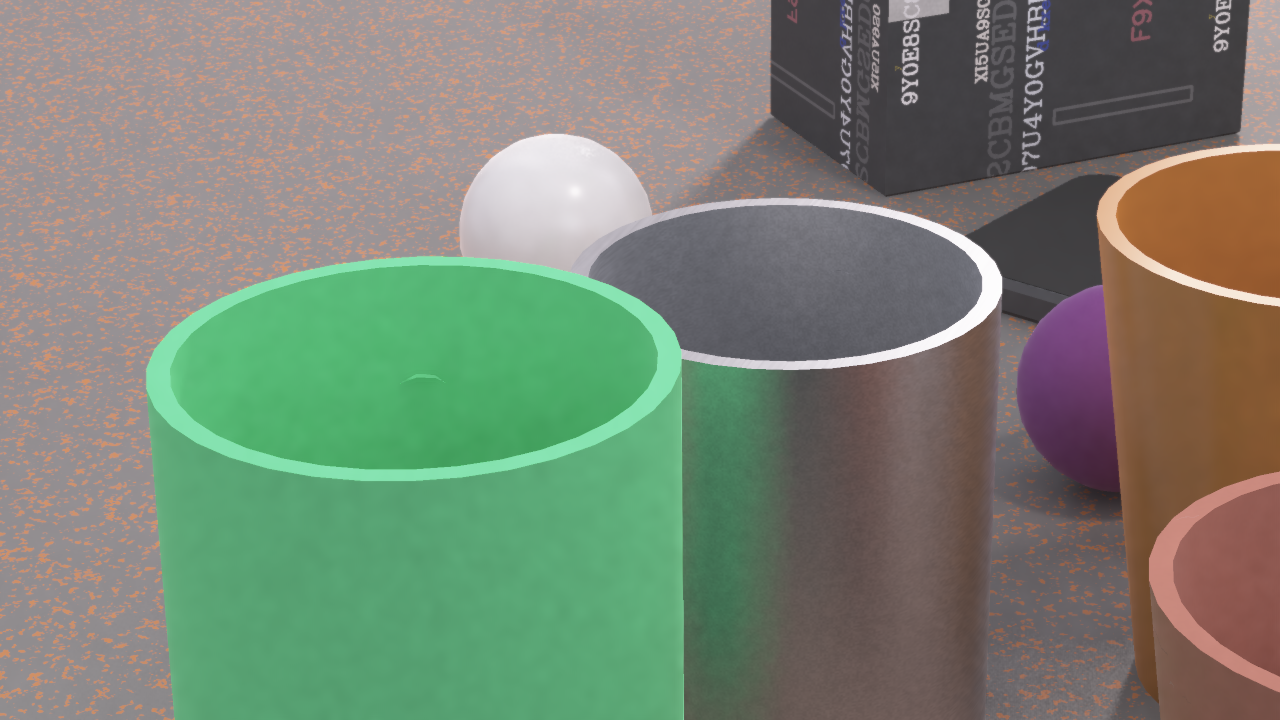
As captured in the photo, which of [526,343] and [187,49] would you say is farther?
[187,49]

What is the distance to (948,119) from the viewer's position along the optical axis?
0.731 m

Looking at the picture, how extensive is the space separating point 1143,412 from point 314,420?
0.141m

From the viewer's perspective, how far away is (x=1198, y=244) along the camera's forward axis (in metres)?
0.530

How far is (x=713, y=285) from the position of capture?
522mm

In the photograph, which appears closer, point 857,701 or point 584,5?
point 857,701

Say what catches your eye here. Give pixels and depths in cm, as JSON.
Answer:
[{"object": "mug", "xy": [428, 550], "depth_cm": 37.4}]

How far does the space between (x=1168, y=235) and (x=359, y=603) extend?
0.199 m

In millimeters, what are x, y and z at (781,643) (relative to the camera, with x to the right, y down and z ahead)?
(21, 43, 479)

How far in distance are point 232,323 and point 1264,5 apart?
1.642ft

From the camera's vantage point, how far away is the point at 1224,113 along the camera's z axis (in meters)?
0.763

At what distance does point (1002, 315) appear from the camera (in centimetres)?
67.1

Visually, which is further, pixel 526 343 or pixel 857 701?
pixel 857 701

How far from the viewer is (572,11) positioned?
2.817 ft

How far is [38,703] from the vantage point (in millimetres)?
530

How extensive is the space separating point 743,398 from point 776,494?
0.016 metres

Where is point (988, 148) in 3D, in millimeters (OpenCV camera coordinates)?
(82, -50, 738)

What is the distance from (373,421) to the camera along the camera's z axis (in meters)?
0.437
